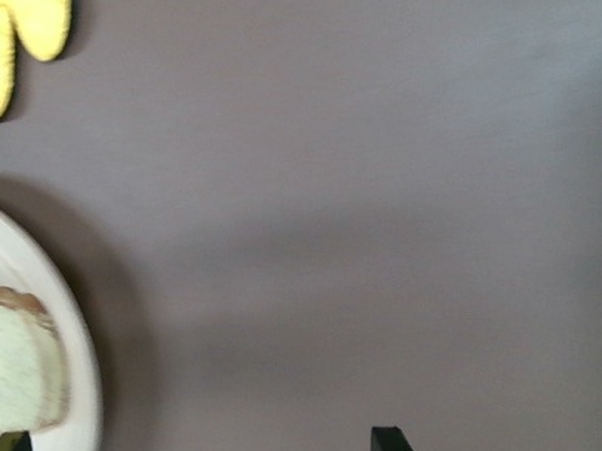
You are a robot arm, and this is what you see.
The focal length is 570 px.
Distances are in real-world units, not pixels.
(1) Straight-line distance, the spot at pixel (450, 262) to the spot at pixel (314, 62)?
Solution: About 150 mm.
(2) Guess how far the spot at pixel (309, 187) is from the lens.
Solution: About 372 mm.
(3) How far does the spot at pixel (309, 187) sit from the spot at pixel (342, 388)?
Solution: About 135 mm.
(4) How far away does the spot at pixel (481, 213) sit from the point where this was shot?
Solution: About 354 mm.
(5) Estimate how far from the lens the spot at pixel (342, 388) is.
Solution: About 383 mm.
